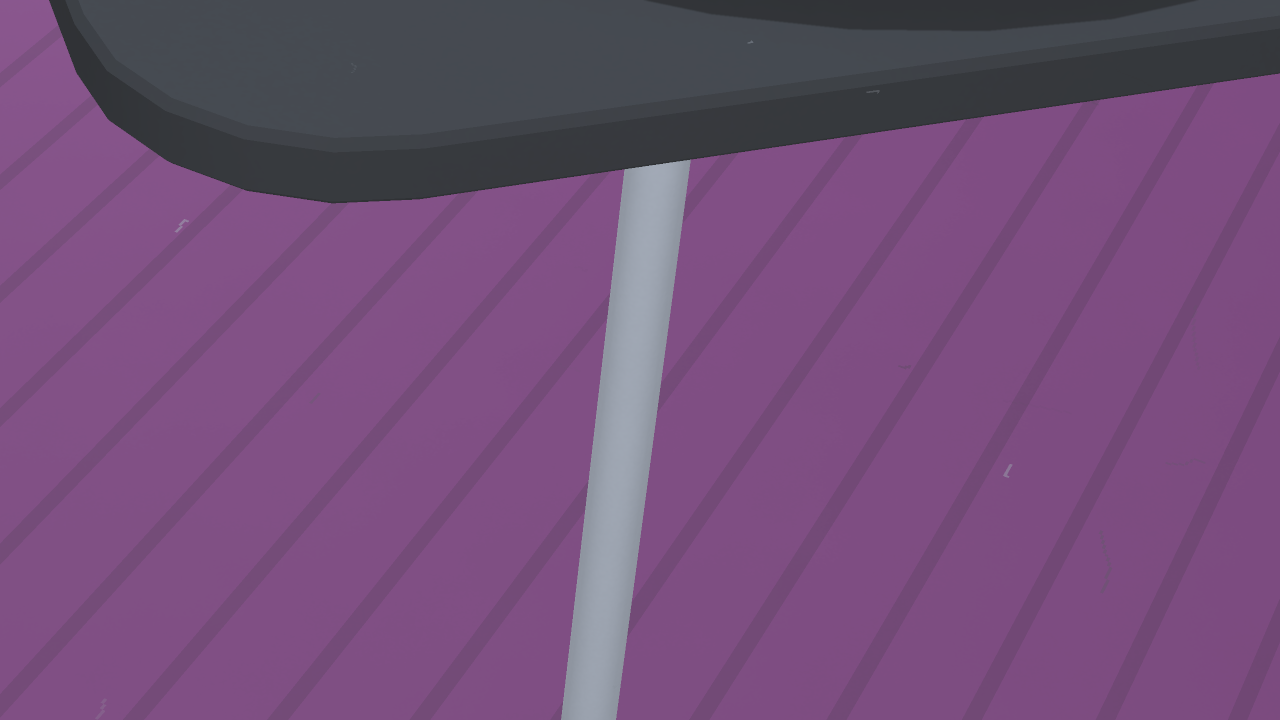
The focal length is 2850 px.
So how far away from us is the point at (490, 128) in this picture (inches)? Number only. 11.1
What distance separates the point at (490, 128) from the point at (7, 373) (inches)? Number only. 16.9
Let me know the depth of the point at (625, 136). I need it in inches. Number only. 11.3
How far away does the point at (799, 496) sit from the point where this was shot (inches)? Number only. 26.8
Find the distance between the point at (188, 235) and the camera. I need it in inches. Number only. 28.9
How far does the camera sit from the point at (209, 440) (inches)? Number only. 26.6
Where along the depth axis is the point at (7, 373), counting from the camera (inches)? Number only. 27.1
